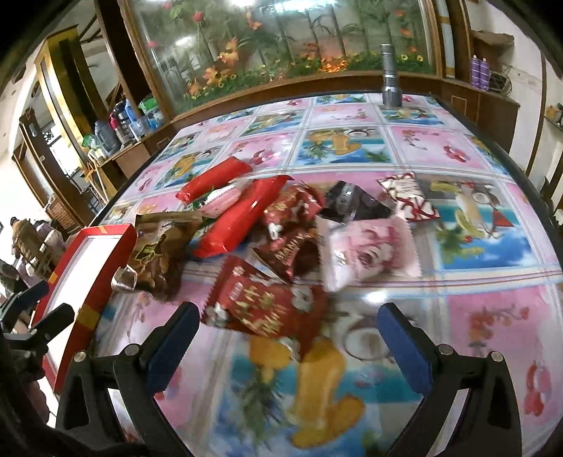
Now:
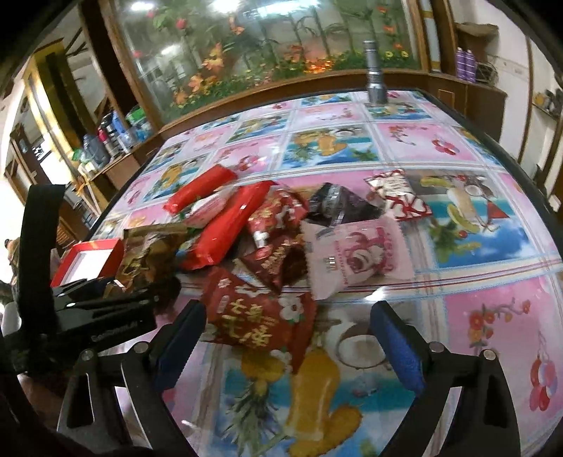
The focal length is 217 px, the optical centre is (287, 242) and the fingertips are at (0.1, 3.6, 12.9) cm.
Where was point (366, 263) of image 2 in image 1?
[376, 259]
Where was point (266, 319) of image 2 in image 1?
[278, 308]
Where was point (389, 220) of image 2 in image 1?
[399, 221]
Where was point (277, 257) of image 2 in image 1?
[291, 249]
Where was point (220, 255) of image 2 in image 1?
[234, 244]
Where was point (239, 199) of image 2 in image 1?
[254, 191]
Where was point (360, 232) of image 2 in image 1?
[372, 230]
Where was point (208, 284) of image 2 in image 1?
[222, 272]
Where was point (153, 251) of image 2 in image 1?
[168, 238]
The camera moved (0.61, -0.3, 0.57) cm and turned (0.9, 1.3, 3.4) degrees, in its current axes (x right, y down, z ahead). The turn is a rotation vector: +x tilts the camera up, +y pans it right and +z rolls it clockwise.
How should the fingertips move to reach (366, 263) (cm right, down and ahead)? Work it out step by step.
In image 1: (376, 259)
Lens distortion: small
Without the rotation = (376, 259) rotated by (-0.9, -1.3, -3.4) degrees = (371, 257)
Disparity in y = 257 - 263 = -6 px, too small to triangulate
Depth by eye ≈ 12.9 cm
Right of the camera ≈ 5.0 cm
Down from the camera ≈ 1.3 cm
Offset = (right, down, depth) - fingertips = (5.0, 1.3, 12.9) - (0.1, 3.6, 12.9) = (4.9, -2.3, 0.0) cm
If I closed now, would that point be between the fingertips? no
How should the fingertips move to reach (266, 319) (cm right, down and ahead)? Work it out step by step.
In image 1: (278, 308)
Lens distortion: small
Without the rotation = (278, 308) rotated by (-0.9, -1.3, -3.4) degrees = (277, 312)
Disparity in x = 277 - 266 = 11 px
Pixels from centre = 277 - 287 = -10 px
Depth = (focal length * move right - pixels from centre * move ahead) / disparity = (217 * 0.61 - (-10) * 0.57) / 11 = (132.37 - (-5.7)) / 11 = 138.07 / 11 = 12.6 cm
Right of the camera ≈ -1.2 cm
Down from the camera ≈ 4.7 cm
Offset = (right, down, depth) - fingertips = (-1.2, 4.7, 12.6) - (0.1, 3.6, 12.9) = (-1.3, 1.1, -0.3) cm
If I closed now, would that point be between the fingertips? yes
